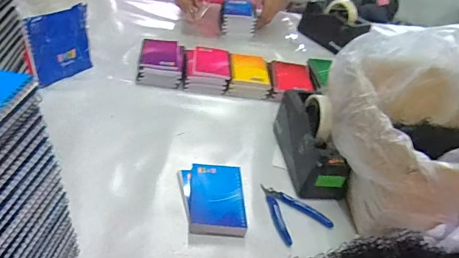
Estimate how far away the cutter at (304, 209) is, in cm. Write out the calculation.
Edges: (261, 184), (290, 247)
Physical size across the view ≈ 11.0 cm
Apparent size = √((290 - 261)² + (247 - 184)²) = 69 px
Focal length ≈ 400 px
Depth = focal length · physical size / apparent size = 400 · 11.0 / 69 = 63.8 cm
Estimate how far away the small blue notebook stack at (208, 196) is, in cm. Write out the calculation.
Edges: (212, 164), (212, 235)
Physical size across the view ≈ 11.1 cm
Apparent size = 235 - 164 = 71 px
Depth = focal length · physical size / apparent size = 400 · 11.1 / 71 = 62.5 cm
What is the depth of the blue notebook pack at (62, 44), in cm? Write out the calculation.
Edges: (53, 12), (70, 77)
Physical size across the view ≈ 13.8 cm
Apparent size = √((70 - 53)² + (77 - 12)²) = 67 px
Depth = focal length · physical size / apparent size = 400 · 13.8 / 67 = 82.4 cm
